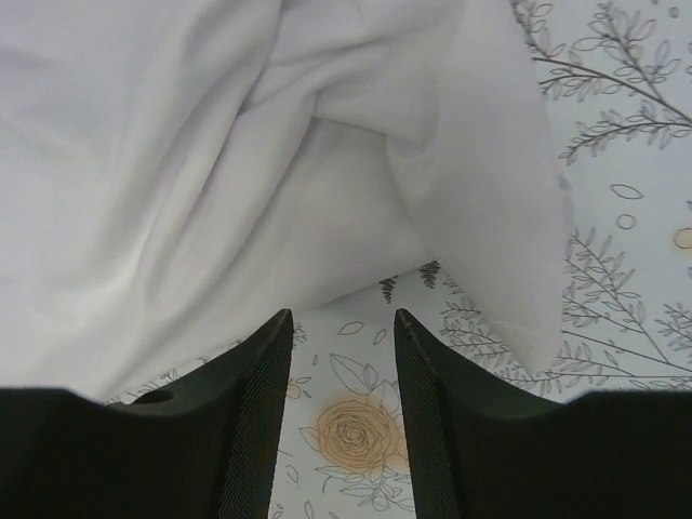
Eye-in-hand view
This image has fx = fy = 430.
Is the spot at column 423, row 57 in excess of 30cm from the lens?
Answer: no
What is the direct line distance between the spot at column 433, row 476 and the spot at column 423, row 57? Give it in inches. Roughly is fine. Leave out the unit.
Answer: 5
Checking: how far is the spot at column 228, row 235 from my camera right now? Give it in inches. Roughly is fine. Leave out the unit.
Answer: 7
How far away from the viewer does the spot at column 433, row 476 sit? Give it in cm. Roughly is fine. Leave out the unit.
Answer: 8
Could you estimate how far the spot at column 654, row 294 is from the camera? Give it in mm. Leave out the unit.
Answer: 163
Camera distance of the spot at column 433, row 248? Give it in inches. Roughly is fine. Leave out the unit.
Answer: 6
